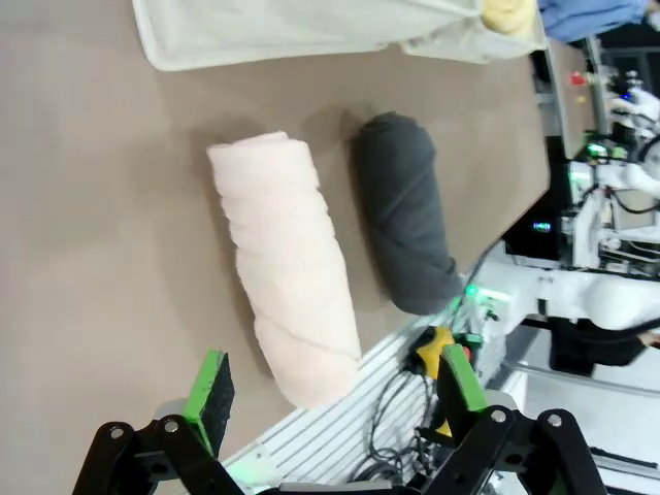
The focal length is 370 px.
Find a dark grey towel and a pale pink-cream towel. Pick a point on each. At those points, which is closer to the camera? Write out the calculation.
Dark grey towel: pixel (404, 211), depth ~ 34.5 cm
Pale pink-cream towel: pixel (284, 263), depth ~ 25.1 cm
Compare the depths: 25.1 < 34.5
Answer: pale pink-cream towel
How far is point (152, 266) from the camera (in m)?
0.250
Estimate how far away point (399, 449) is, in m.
0.721
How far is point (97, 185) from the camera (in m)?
0.218
